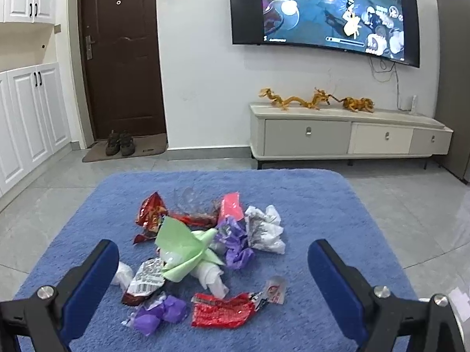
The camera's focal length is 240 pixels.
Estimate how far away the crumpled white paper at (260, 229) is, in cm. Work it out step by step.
True size ≈ 5.1 cm
Edge pixels: (247, 231), (283, 228)
Apparent size = √((283 − 247)² + (231 − 228)²) = 36 px
Depth = focal length × true size ÷ apparent size = 240 × 5.1 ÷ 36 = 34.0 cm
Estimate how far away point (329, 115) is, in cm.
133.7
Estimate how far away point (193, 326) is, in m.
0.235
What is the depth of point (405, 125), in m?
1.318
